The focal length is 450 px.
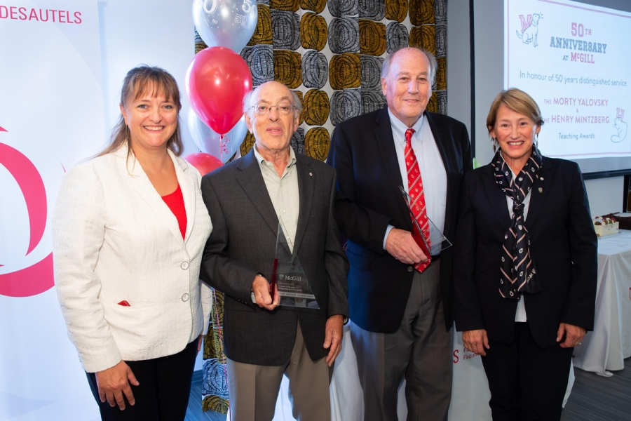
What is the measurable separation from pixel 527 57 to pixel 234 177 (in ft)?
11.7

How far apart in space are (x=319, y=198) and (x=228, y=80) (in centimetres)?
116

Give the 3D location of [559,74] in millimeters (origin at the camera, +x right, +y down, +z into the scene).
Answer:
(2333, -1306, 4309)

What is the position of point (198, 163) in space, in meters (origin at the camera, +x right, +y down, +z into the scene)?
(-0.68, -0.27, 2.59)

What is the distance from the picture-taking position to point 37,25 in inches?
94.8

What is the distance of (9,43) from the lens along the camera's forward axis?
234cm

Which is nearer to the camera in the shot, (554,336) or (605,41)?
(554,336)

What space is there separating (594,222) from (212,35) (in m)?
3.56

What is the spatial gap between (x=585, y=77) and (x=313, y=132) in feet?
9.44

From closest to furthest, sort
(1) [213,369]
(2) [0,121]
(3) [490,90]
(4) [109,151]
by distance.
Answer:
(4) [109,151] < (2) [0,121] < (1) [213,369] < (3) [490,90]

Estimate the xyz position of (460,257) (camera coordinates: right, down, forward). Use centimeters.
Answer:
(60, 20, 188)

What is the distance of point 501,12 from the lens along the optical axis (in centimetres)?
402

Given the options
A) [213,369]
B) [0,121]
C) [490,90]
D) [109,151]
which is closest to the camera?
[109,151]

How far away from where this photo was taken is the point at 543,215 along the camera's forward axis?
1746mm

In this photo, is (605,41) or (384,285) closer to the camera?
(384,285)

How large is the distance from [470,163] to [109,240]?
1.63m

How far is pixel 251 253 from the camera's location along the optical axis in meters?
1.64

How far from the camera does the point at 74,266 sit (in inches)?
52.5

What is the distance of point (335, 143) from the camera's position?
6.92 feet

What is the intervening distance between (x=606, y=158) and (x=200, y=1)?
4.35 m

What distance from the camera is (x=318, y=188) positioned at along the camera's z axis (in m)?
1.75

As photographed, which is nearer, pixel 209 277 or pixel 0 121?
pixel 209 277

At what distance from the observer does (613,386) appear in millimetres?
3104
